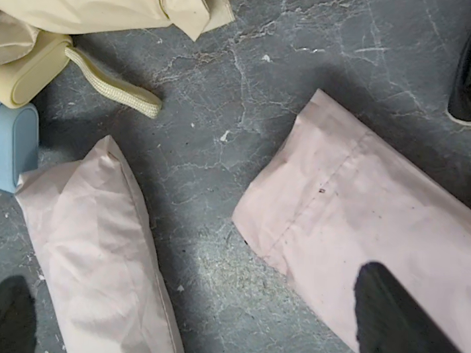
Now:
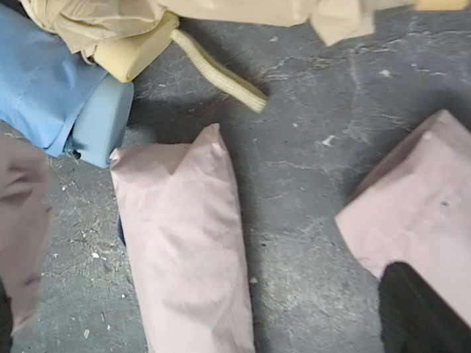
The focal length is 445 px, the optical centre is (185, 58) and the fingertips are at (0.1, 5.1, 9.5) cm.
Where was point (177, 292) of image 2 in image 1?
[83, 310]
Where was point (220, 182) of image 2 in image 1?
[113, 194]
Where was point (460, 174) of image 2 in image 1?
[334, 157]
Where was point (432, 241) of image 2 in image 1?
[317, 232]
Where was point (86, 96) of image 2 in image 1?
out of view
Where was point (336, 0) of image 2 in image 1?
out of view
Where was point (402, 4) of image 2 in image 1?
out of view
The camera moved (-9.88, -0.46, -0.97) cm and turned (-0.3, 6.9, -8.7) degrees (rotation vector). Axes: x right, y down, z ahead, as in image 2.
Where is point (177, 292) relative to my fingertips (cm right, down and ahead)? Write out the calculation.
Same point in image 1: (83, 310)
Lens distortion: small
Corrected for the turn = (83, 310) rotated by (0.3, -6.9, 8.7) degrees = (-14, 294)
Parallax in x = -14 - 177 = -191 px
Pixels from centre = -14 - 185 = -199 px
Depth = (focal length * move right - pixels from centre * move ahead) / parallax = (445 * (-9.88) - (-199) * (-0.97)) / (-191) = (-4396.6 - 193.03) / (-191) = -4589.63 / (-191) = 24.0 cm
Right of the camera ≈ -0.4 cm
Down from the camera ≈ 11.8 cm
From the fingertips = (right, down, depth) - fingertips = (-0.4, 11.8, 24.0) - (0.1, 5.1, 9.5) = (-0.5, 6.7, 14.5) cm
Between the fingers? no
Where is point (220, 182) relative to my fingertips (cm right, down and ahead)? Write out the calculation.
Same point in image 1: (113, 194)
Lens distortion: small
Corrected for the turn = (113, 194) rotated by (0.3, -6.9, 8.7) degrees = (37, 179)
Parallax in x = 37 - 220 = -183 px
Pixels from centre = 37 - 185 = -148 px
Depth = (focal length * move right - pixels from centre * move ahead) / parallax = (445 * (-9.88) - (-148) * (-0.97)) / (-183) = (-4396.6 - 143.56) / (-183) = -4540.16 / (-183) = 24.8 cm
Right of the camera ≈ 1.9 cm
Down from the camera ≈ 6.4 cm
From the fingertips = (right, down, depth) - fingertips = (1.9, 6.4, 24.8) - (0.1, 5.1, 9.5) = (1.8, 1.3, 15.3) cm
Between the fingers? no
